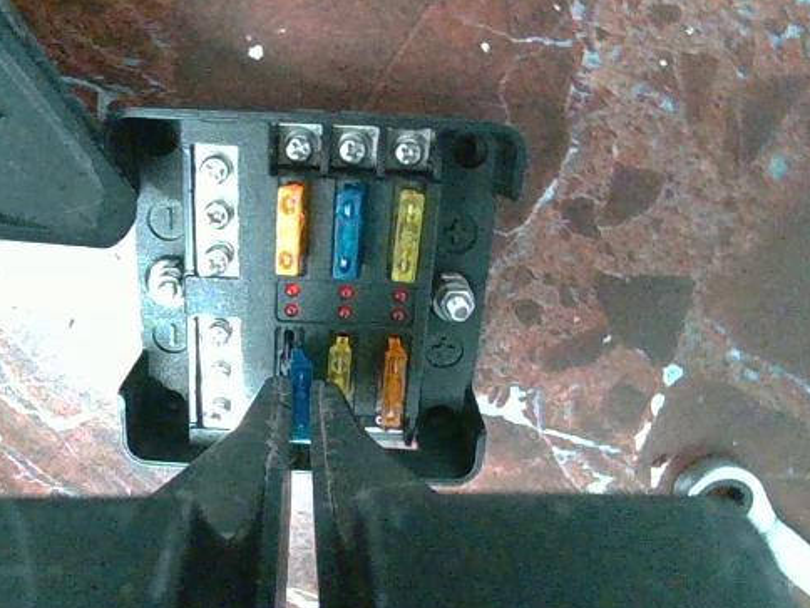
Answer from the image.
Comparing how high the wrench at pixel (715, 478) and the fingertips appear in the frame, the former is lower.
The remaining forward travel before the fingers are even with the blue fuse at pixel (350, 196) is 2.5 cm.
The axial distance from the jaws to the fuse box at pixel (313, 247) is 2.2 cm.
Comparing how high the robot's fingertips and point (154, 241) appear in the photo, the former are lower.
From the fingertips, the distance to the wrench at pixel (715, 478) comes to 12.6 cm.
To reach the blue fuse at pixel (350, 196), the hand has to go right.
